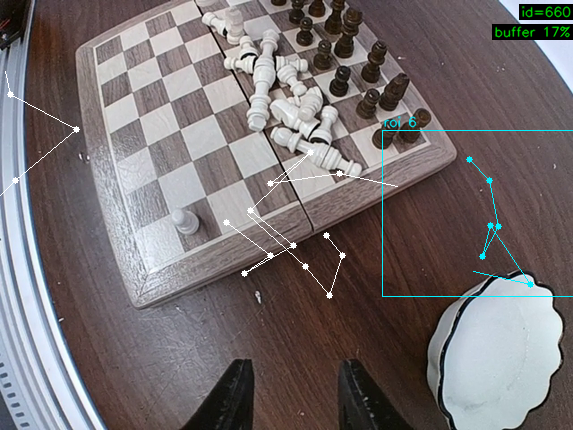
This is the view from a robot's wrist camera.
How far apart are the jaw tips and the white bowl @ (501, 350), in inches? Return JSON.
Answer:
{"estimate_in": 9.0}
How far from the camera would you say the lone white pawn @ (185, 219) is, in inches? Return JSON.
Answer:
{"estimate_in": 7.8}
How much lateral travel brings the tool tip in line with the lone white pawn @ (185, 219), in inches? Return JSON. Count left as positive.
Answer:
{"left_in": 2.9}
